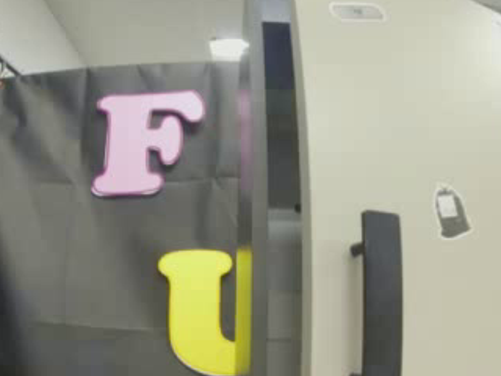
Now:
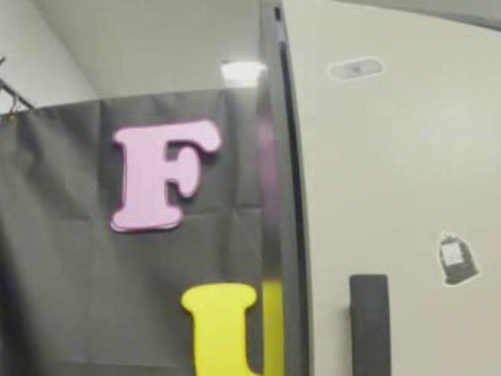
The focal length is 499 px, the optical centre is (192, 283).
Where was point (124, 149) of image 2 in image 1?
[108, 116]
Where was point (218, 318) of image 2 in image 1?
[193, 284]
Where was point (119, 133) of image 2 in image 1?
[104, 101]
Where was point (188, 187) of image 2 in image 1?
[170, 154]
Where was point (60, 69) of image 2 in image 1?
[49, 39]
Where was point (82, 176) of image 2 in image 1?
[66, 141]
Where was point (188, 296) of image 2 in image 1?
[165, 261]
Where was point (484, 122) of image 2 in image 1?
[474, 85]
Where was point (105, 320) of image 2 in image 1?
[83, 283]
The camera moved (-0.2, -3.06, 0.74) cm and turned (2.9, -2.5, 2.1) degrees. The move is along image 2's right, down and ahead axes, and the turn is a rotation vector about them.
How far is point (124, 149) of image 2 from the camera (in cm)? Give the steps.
In image 1: (108, 116)
Lens distortion: too large to triangulate
Estimated depth ≈ 134.3 cm
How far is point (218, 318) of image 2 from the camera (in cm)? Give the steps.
In image 1: (193, 284)
Lens distortion: too large to triangulate
Estimated depth ≈ 113.2 cm
